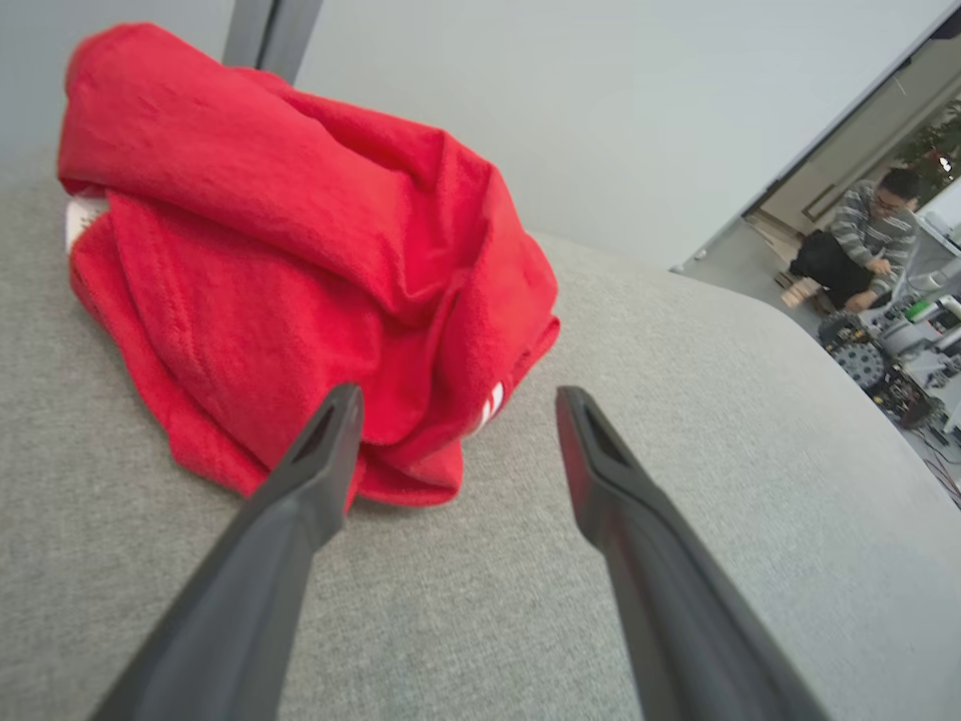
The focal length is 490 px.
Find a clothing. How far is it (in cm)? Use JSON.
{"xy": [305, 258], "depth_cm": 16.5}
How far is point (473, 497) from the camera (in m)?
0.213
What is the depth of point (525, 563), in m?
0.204
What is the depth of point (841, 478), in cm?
42.4
